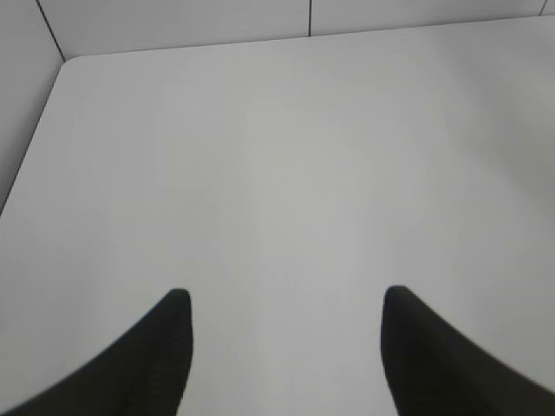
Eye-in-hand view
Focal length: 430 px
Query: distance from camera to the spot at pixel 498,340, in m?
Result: 0.36 meters
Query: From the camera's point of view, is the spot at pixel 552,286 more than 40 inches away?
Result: No
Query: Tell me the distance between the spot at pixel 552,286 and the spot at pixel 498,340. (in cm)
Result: 8 centimeters
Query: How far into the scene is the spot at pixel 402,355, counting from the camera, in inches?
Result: 4 inches
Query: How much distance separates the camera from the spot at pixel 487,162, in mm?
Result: 501 millimeters
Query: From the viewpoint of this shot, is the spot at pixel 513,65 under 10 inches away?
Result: No
